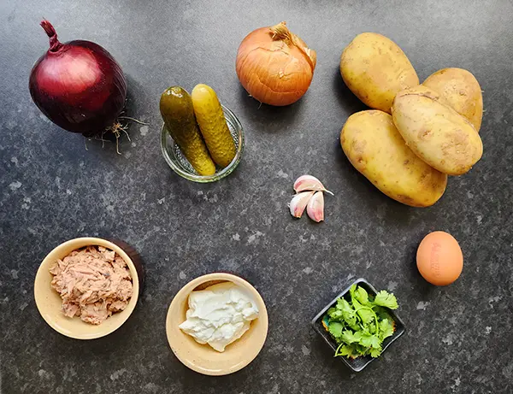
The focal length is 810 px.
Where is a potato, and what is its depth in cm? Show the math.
Position in the image: (390, 160)
Opposite edges: (347, 120), (435, 202)
Size in pixels = sqrt((435 - 347)^2 + (202 - 120)^2) = 120 px
True size: about 11.3 cm
Depth = focal length * true size / size in pixels = 810 * 11.3 / 120 = 76.3 cm
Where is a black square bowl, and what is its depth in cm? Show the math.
Position in the image: (333, 343)
Opposite edges: (326, 307), (386, 349)
Size in pixels = sqrt((386 - 326)^2 + (349 - 307)^2) = 73 px
True size: about 7.0 cm
Depth = focal length * true size / size in pixels = 810 * 7.0 / 73 = 77.7 cm
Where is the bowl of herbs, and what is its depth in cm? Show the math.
Position in the image: (359, 324)
Opposite edges: (333, 349), (391, 293)
Size in pixels = sqrt((391 - 333)^2 + (349 - 293)^2) = 81 px
True size: about 7.7 cm
Depth = focal length * true size / size in pixels = 810 * 7.7 / 81 = 77.0 cm
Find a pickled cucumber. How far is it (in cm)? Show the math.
Position in the image: (185, 129)
Opposite edges: (167, 89), (206, 174)
Size in pixels = sqrt((206 - 167)^2 + (174 - 89)^2) = 94 px
True size: about 8.5 cm
Depth = focal length * true size / size in pixels = 810 * 8.5 / 94 = 73.2 cm
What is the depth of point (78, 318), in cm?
76.4
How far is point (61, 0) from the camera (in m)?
0.819
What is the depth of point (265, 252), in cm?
81.3
